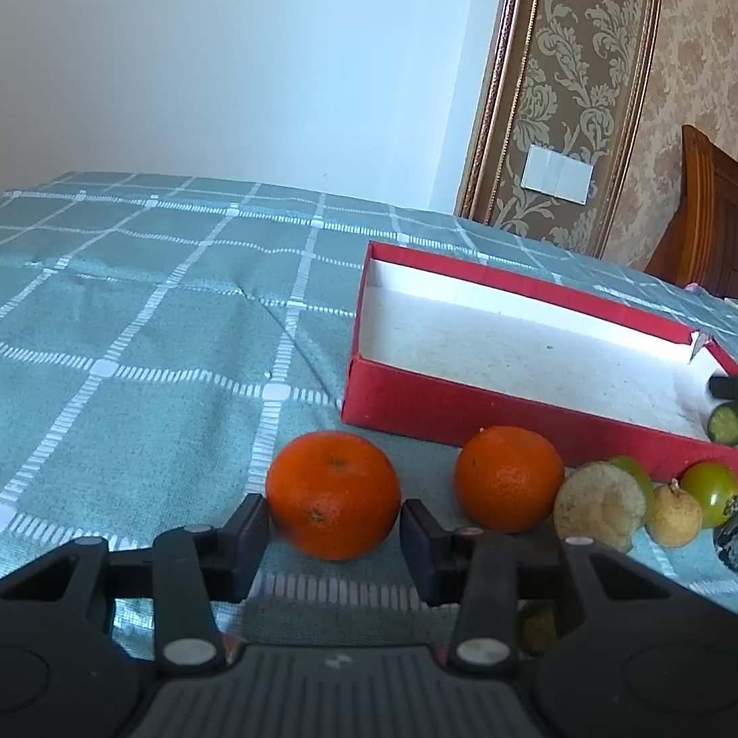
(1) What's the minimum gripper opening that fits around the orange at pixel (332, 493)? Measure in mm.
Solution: 41
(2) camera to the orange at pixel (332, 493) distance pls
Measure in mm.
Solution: 140
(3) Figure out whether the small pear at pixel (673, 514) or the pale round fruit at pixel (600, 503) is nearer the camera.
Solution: pale round fruit
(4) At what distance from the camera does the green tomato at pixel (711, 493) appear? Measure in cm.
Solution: 18.7
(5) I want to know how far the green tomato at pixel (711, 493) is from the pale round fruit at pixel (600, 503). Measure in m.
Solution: 0.097
